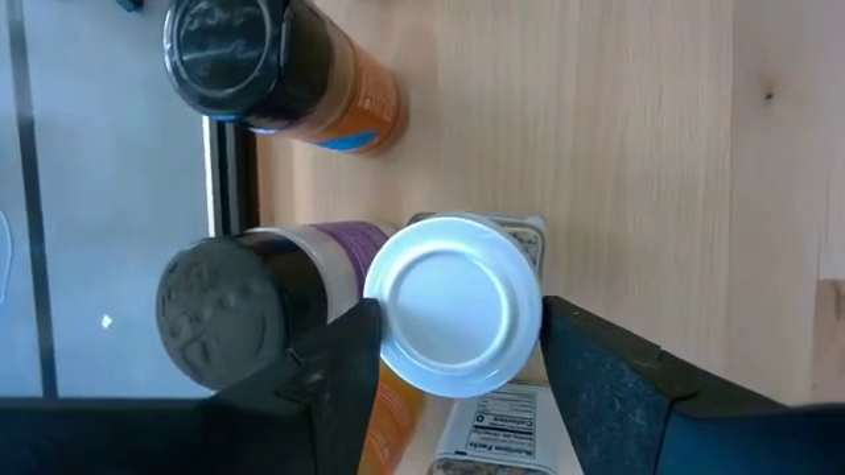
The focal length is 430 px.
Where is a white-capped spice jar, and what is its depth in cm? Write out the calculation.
Pixel: (454, 306)
Edge pixels: (431, 217), (481, 393)
Size in the image = sqrt((481 - 431)^2 + (393 - 217)^2) = 183 px
Physical size: about 4.3 cm
Distance from the camera = focal length * physical size / size in the image = 430 * 4.3 / 183 = 10.1 cm
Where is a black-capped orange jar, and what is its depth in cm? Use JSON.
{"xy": [264, 73], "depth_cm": 11.3}
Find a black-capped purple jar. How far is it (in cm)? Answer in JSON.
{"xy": [226, 314], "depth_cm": 11.3}
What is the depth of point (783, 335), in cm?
21.4
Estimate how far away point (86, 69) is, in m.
0.317
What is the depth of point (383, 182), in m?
0.216
